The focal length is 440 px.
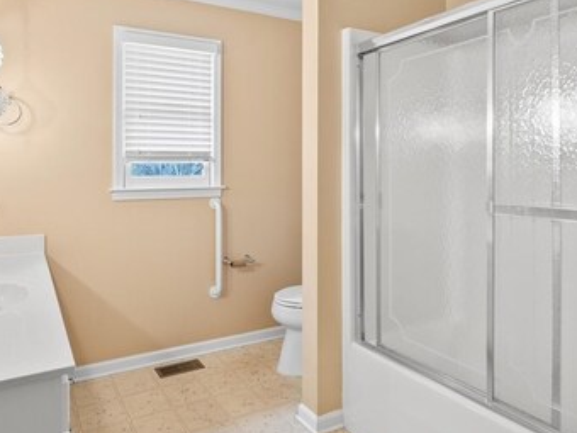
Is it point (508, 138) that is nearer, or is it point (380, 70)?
point (508, 138)

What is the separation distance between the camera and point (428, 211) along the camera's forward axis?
7.03 feet

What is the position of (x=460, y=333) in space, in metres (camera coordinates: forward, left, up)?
(1.98, -0.70, -0.48)

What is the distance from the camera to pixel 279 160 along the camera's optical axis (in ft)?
10.4

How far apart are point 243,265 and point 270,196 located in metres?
0.53

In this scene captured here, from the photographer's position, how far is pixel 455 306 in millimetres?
2037

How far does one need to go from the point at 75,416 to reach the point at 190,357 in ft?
2.73

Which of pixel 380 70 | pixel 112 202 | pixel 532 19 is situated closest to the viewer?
pixel 532 19

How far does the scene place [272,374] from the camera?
2.71m

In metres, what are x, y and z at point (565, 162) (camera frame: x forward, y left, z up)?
(1.67, -0.96, 0.20)

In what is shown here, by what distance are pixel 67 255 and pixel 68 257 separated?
14 millimetres

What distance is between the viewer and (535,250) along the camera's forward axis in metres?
1.75

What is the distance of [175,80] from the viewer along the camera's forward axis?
8.73 feet

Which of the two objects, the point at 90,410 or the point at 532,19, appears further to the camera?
the point at 90,410

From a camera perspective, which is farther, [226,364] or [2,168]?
[226,364]

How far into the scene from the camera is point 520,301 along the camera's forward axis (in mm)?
1798

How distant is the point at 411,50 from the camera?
2.07 metres

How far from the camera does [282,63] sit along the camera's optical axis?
10.3ft

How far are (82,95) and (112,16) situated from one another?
1.71ft

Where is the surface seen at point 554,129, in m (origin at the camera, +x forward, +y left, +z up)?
(1.65, -0.91, 0.31)

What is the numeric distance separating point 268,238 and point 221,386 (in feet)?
3.51

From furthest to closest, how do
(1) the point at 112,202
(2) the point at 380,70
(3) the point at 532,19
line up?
(1) the point at 112,202, (2) the point at 380,70, (3) the point at 532,19

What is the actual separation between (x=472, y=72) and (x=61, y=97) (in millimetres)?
2079
